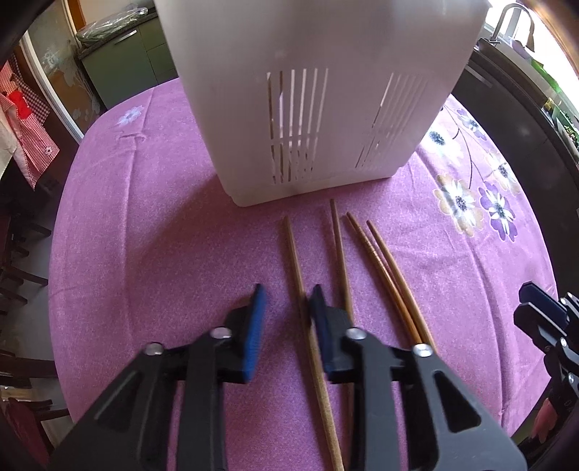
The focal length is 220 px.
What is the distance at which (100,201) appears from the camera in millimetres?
155

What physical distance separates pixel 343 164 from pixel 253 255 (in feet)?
0.26

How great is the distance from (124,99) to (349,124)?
170.7 cm

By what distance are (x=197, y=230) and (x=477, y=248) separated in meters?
0.23

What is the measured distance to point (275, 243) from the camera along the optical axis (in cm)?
14.2

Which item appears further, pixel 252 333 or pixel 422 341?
pixel 422 341

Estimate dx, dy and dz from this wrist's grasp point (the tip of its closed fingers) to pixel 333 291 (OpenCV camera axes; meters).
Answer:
(0.028, -0.002, 0.000)

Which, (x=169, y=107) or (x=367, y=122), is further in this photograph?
(x=169, y=107)

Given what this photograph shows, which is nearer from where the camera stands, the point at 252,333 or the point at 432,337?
the point at 252,333

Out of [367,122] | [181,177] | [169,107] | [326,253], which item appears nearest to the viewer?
[367,122]

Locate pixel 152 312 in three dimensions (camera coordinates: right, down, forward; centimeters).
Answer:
(-9.0, 4.9, 12.3)

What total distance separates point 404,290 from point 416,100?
114 millimetres

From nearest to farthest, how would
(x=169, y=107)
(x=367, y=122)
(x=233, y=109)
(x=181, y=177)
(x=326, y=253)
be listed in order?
(x=233, y=109) → (x=367, y=122) → (x=326, y=253) → (x=181, y=177) → (x=169, y=107)

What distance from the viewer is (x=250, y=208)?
15.1cm

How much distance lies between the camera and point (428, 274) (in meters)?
0.13

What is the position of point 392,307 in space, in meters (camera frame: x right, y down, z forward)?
(0.068, 0.045, 0.126)

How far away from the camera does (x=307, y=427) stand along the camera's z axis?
0.10 m

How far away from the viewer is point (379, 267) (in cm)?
13.4

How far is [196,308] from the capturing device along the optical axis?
0.411ft

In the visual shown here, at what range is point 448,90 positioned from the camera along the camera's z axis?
0.08 meters

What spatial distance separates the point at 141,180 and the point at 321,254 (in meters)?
0.17

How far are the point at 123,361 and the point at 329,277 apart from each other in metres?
0.16

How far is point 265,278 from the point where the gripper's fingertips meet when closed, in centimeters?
1.7

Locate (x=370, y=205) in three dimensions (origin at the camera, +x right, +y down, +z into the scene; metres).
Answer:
(0.060, -0.023, 0.153)

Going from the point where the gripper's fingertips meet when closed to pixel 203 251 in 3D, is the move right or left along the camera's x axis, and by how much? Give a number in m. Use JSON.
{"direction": "left", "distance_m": 0.054}

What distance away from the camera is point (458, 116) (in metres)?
0.22

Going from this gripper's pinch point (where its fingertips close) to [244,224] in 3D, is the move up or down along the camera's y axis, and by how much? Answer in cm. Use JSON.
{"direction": "up", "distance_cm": 4.3}
